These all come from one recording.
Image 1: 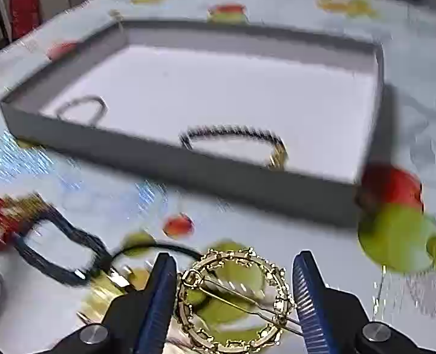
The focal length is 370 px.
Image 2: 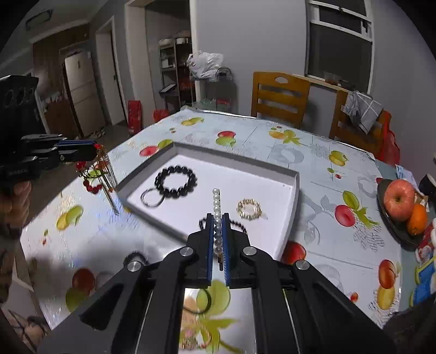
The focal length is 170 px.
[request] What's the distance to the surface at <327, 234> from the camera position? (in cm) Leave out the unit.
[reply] 22.2
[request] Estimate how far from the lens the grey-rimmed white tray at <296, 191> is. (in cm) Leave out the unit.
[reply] 26.0
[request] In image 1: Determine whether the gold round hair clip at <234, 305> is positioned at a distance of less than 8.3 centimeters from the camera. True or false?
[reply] false
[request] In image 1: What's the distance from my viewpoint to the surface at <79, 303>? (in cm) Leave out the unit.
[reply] 18.1
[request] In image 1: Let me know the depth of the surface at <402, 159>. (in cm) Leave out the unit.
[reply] 24.3
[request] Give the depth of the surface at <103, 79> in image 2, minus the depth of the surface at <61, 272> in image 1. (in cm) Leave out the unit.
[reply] 201.0
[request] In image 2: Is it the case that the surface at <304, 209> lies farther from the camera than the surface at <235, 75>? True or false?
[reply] false
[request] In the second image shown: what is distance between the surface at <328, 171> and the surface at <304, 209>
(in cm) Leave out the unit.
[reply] 15.8
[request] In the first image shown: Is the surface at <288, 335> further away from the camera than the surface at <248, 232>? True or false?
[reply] false
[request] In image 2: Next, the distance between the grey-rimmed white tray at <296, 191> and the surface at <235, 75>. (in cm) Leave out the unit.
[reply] 125.5
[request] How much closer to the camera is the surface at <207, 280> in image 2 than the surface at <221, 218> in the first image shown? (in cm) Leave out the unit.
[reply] 15.2
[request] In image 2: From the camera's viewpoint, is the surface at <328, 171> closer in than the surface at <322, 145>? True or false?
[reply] true
